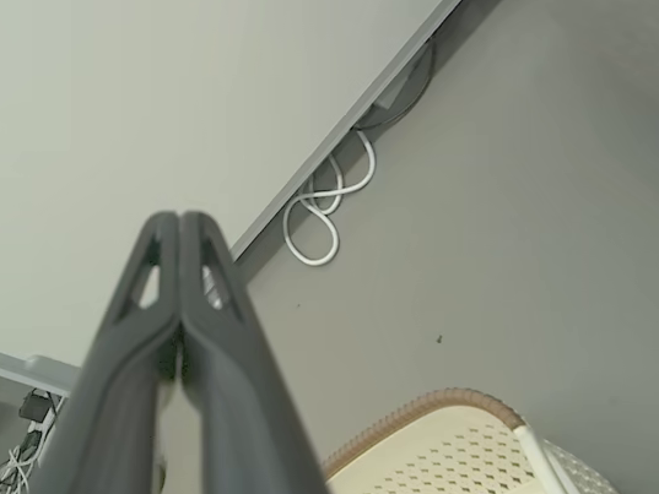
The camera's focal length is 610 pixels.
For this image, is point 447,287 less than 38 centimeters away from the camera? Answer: no
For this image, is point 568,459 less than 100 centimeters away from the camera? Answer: yes
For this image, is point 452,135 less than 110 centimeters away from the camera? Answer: yes
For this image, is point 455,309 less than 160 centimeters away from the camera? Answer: yes
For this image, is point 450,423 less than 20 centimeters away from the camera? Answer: no
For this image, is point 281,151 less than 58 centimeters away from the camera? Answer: no
